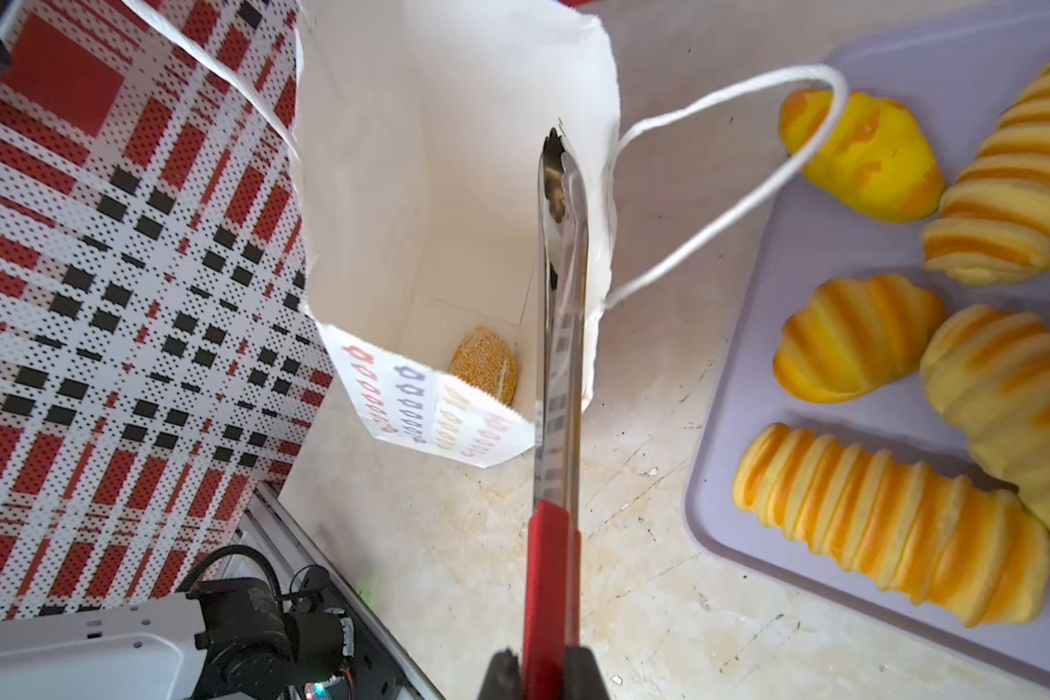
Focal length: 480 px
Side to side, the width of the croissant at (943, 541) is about 6.0 cm.
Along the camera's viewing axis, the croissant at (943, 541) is 23.1 cm out.
